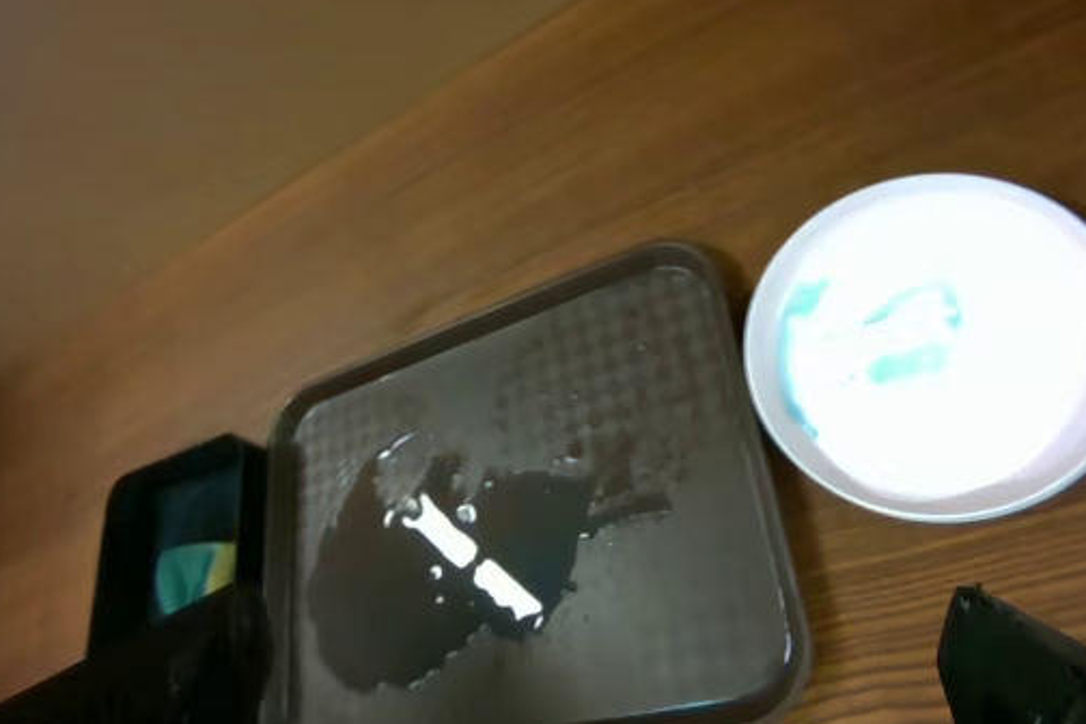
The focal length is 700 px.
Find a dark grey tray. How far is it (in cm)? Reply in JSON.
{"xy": [634, 343], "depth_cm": 46.8}
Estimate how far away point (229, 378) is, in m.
0.666
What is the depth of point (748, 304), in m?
0.440
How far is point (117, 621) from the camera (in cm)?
59.5
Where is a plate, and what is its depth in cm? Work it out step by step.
Location: (947, 343)
Endpoints: (944, 175), (944, 522)
Apparent size = 522 − 175 = 347 px
Real size ≈ 19.0 cm
Depth = focal length × real size ÷ apparent size = 700 × 19.0 ÷ 347 = 38.3 cm
